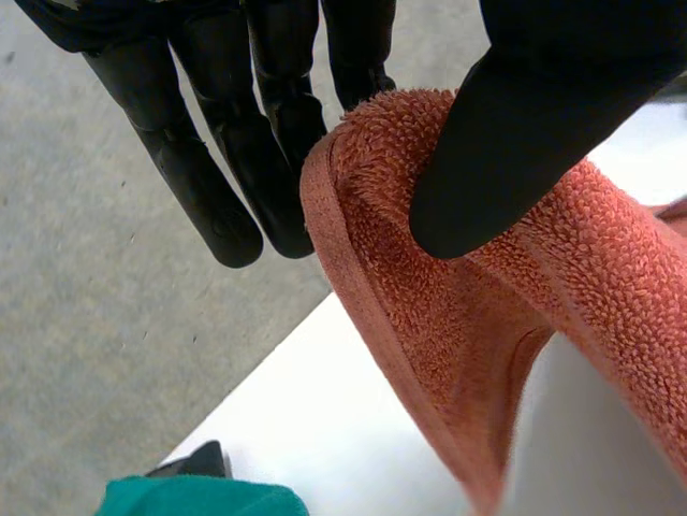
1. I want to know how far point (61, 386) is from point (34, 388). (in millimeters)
27
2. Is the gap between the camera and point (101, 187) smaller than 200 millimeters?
no
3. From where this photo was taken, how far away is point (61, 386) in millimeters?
524
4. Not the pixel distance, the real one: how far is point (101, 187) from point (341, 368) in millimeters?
373
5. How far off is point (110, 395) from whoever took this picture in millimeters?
552
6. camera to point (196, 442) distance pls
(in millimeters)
581
